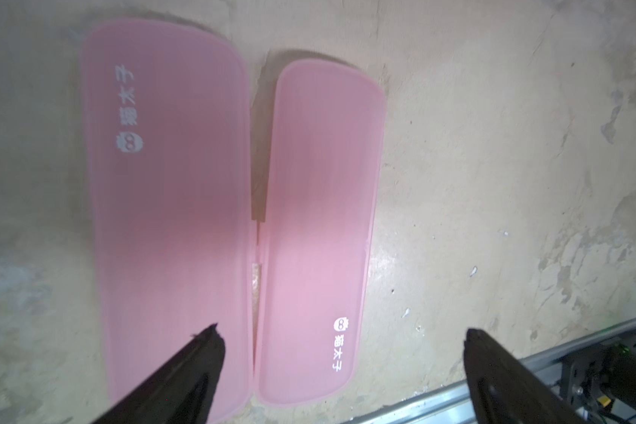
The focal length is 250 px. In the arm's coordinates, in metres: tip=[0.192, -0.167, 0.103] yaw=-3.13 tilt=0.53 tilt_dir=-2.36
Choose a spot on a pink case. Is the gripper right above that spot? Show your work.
Pink case: at (316, 230)
Where the gripper would land: (303, 269)
Error right in the picture ≈ 0.009 m
Error up in the picture ≈ 0.023 m
Picture right, in the arm's axes = (cos(yaw), sin(yaw)) = (cos(-3.13), sin(-3.13)) = (-1.000, -0.012)
Picture up, in the arm's axes = (-sin(yaw), cos(yaw)) = (0.012, -1.000)
Move = error right × picture right + error up × picture up = 0.009 × (-1.000, -0.012) + 0.023 × (0.012, -1.000) = (-0.009, -0.023) m
Target = tip + move = (0.192, -0.167) + (-0.009, -0.023) = (0.183, -0.190) m
Distance to move = √((-0.009)² + (-0.023)²) = 0.025 m
Lined up (within 0.02 m)? 0.025 ≥ 0.02, so no
